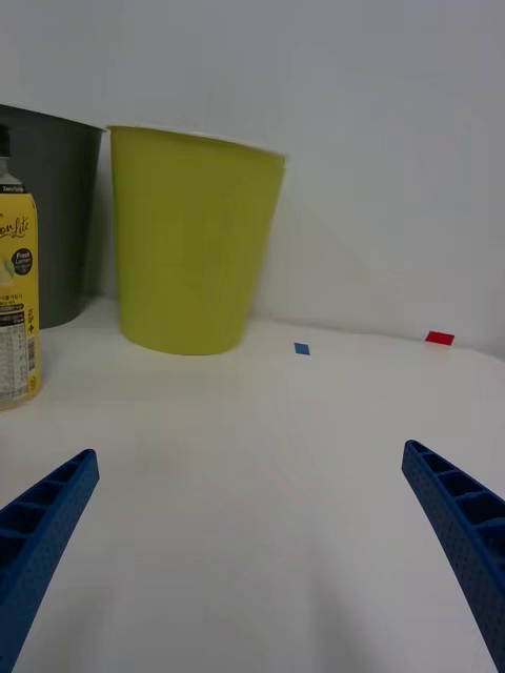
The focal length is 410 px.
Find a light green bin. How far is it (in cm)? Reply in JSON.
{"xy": [195, 242], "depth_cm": 41.7}
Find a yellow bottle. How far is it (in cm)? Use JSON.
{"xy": [16, 305], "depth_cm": 30.0}
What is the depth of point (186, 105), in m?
0.519
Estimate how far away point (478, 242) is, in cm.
60.1
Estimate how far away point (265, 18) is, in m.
0.486
